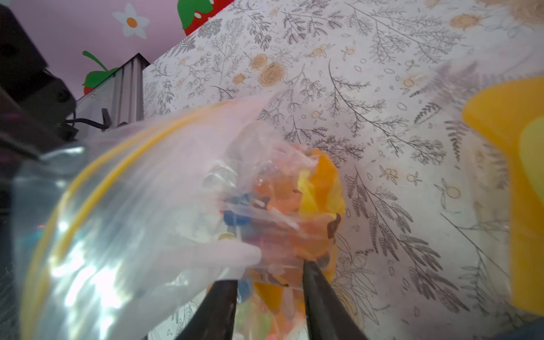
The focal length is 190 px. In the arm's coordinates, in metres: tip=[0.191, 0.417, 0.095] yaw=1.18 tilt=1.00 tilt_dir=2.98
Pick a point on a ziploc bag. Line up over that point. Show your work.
Ziploc bag: pixel (493, 89)
Spot straight below the gripper: (301, 275)
Offset right in the image ≈ 0.147 m
Offset up in the image ≈ 0.104 m
Image right, in the arm's axes = (cos(yaw), sin(yaw)) = (cos(1.18), sin(1.18)) = (0.381, 0.925)
Image up, in the arm's axes = (-sin(yaw), cos(yaw)) = (-0.925, 0.381)
Move = offset right * image right + offset up * image up = 0.147 * (0.381, 0.925) + 0.104 * (-0.925, 0.381) = (-0.040, 0.176) m
New position = tip + move = (0.191, 0.417) + (-0.040, 0.176) = (0.151, 0.593) m
Length of the move = sqrt((-0.040)^2 + 0.176^2) = 0.180 m
Already lined up (within 0.02 m)? 0.180 >= 0.02, so no
